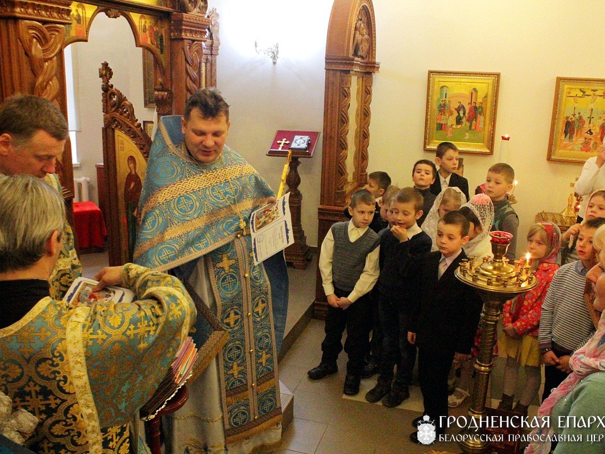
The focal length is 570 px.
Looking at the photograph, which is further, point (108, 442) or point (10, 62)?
point (10, 62)

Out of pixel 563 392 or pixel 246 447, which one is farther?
pixel 246 447

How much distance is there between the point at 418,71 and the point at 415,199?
3508 millimetres

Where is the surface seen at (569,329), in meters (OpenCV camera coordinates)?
(1.45, 0.56, 3.09)

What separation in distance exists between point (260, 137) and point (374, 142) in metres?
1.48

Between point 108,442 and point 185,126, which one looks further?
point 185,126

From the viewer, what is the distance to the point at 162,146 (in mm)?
2725

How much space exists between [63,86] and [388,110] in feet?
16.5

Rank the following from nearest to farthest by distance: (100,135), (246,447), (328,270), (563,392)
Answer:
(563,392) < (246,447) < (328,270) < (100,135)

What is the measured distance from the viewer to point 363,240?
3.97 metres

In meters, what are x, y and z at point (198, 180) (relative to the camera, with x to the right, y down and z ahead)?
(-0.51, -0.23, 2.78)

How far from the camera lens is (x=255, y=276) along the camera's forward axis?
3.02m

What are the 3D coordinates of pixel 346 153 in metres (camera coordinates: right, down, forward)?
(0.40, -0.67, 5.16)

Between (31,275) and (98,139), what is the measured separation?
24.0 ft

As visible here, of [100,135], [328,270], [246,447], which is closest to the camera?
[246,447]

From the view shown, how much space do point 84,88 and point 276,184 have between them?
3.19 metres

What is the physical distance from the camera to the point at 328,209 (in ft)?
17.0

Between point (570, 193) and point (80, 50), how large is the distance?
6.72m

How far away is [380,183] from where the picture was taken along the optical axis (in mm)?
5002

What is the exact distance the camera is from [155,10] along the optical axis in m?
3.23

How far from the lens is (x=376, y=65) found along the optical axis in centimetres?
622

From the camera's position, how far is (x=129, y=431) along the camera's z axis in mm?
1677

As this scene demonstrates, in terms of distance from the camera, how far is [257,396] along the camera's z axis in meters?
3.13
